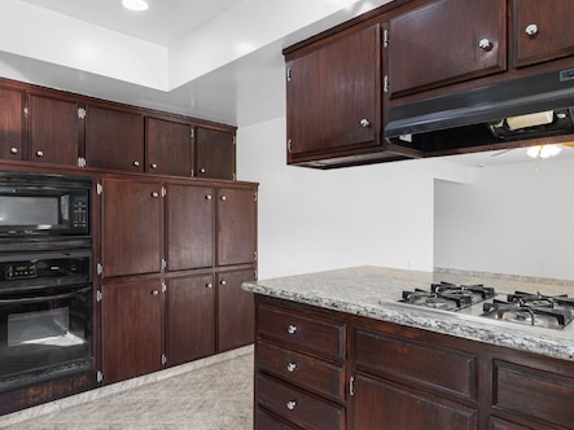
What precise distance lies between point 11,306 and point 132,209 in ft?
3.36

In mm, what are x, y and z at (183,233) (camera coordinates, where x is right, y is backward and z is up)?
(-894, -3524, -163)

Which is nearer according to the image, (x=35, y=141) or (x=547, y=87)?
(x=547, y=87)

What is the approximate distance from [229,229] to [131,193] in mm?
995

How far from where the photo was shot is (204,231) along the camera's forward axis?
366 cm

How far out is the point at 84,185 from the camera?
116 inches

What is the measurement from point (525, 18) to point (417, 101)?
0.50 metres

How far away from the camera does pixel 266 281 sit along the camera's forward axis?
7.39 ft

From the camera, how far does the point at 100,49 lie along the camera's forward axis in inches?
111

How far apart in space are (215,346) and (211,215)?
120 cm

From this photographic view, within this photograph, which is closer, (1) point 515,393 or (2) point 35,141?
(1) point 515,393

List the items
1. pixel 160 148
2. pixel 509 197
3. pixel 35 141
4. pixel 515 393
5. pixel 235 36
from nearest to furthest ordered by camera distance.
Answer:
pixel 515 393
pixel 235 36
pixel 35 141
pixel 160 148
pixel 509 197

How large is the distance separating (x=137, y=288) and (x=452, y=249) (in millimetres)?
7900

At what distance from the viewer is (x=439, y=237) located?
31.6 ft

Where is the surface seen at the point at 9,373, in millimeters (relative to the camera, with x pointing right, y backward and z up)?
(-1798, -2651, -1030)

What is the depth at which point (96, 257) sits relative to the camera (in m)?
3.00

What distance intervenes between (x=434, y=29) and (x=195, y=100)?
217cm

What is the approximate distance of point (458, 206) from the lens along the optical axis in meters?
9.28

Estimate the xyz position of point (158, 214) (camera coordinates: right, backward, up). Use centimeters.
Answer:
(-105, -336, 0)

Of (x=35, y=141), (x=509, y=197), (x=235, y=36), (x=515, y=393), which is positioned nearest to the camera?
(x=515, y=393)

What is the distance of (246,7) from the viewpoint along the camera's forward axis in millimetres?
2449

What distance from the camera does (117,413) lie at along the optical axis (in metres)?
2.80

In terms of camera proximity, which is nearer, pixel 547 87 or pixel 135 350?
pixel 547 87
